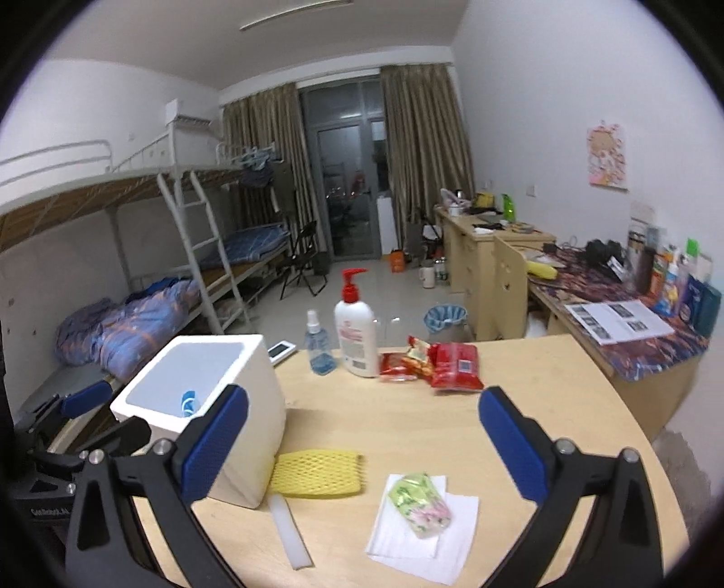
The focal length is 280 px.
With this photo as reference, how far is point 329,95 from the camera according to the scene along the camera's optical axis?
3.003m

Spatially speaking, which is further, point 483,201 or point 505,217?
point 483,201

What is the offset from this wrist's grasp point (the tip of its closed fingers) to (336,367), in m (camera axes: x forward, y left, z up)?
(0.412, 0.054, -0.082)

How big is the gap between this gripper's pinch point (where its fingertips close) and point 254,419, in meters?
0.238

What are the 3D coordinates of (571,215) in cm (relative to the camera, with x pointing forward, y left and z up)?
(118.7, -118.8, 52.5)

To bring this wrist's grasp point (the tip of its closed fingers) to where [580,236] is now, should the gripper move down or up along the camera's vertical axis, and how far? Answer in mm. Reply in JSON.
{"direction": "up", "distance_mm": 426}

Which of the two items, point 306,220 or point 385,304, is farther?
point 306,220

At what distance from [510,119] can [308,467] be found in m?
2.549

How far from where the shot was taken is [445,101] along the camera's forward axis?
2.724 m

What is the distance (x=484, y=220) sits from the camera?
2.048m

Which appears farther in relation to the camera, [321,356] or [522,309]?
[522,309]

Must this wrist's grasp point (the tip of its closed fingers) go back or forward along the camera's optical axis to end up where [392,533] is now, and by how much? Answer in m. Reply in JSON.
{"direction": "forward", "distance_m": 0.099}

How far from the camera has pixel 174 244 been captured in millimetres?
2544

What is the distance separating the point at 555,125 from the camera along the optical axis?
1072 millimetres

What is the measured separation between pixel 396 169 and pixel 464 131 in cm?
107.2

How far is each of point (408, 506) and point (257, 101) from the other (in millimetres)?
4399

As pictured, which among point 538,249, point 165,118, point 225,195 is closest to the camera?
point 538,249

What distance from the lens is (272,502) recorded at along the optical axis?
27.1 centimetres

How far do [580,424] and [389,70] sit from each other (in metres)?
4.027

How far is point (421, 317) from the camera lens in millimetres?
2238

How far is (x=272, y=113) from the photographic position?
116.53 inches

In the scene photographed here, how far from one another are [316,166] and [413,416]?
3760mm

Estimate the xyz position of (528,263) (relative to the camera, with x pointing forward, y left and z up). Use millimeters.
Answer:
(837, -579, 156)

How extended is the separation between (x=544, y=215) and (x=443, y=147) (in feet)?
6.874

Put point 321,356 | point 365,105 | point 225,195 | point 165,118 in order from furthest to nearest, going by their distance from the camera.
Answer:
point 225,195 → point 365,105 → point 165,118 → point 321,356

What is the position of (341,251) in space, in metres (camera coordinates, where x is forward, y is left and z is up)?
(3.957, 0.306, 0.815)

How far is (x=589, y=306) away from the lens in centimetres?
60.0
